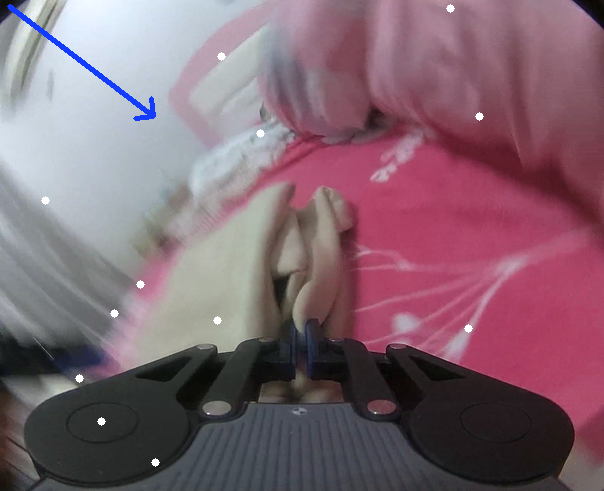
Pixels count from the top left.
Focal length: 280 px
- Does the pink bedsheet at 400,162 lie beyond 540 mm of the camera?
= No
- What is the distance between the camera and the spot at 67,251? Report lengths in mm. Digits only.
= 1218
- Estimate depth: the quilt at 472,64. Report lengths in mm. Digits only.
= 91
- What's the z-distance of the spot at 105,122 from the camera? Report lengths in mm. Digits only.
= 1249
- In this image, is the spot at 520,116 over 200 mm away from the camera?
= No
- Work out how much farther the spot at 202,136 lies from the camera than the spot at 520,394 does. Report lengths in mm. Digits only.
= 1335
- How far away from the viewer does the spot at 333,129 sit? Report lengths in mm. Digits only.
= 391
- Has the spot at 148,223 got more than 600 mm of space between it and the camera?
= Yes
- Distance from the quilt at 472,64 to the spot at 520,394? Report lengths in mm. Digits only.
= 136
